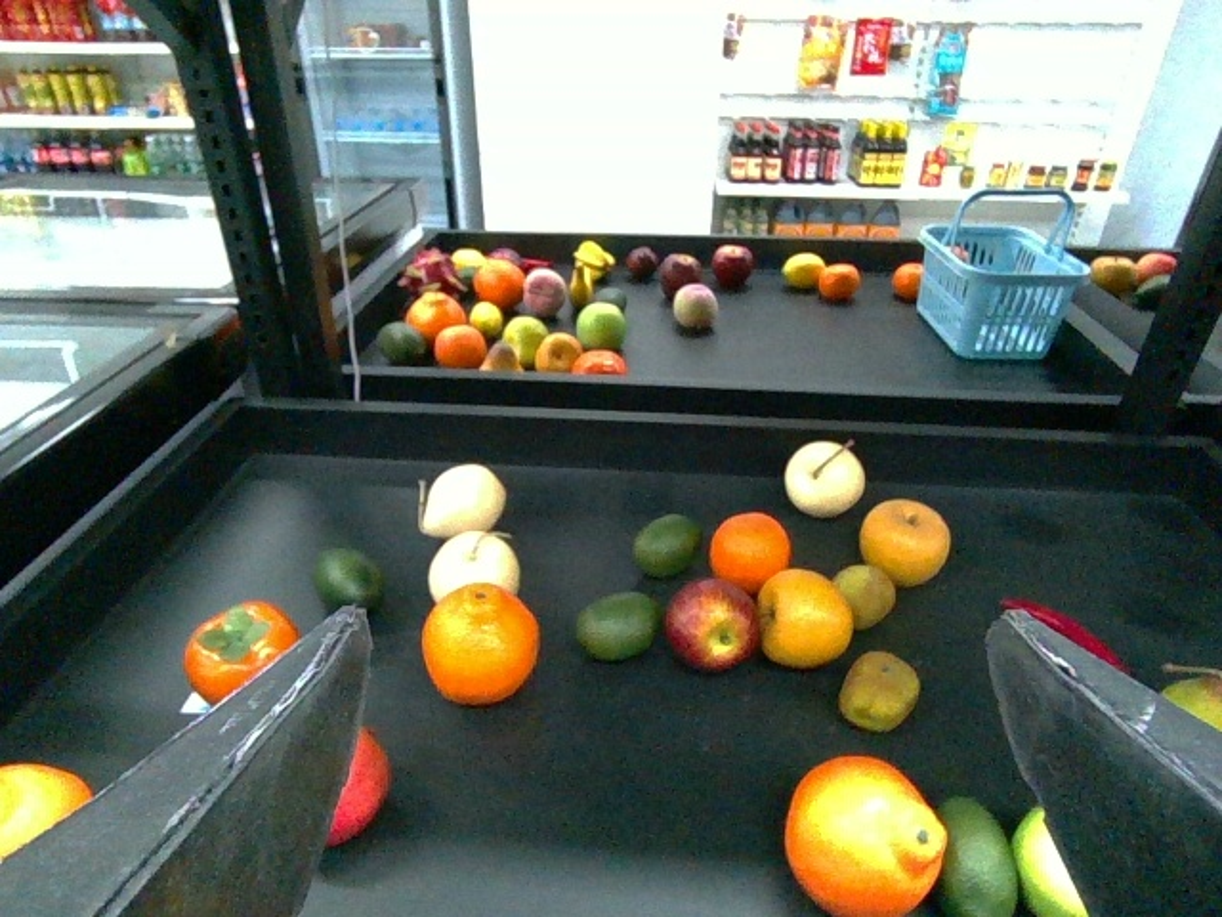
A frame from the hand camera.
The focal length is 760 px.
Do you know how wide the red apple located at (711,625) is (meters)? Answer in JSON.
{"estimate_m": 0.083}
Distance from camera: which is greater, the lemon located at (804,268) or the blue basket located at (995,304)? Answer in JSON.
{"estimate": "lemon"}
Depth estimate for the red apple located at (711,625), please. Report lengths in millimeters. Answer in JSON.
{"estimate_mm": 665}
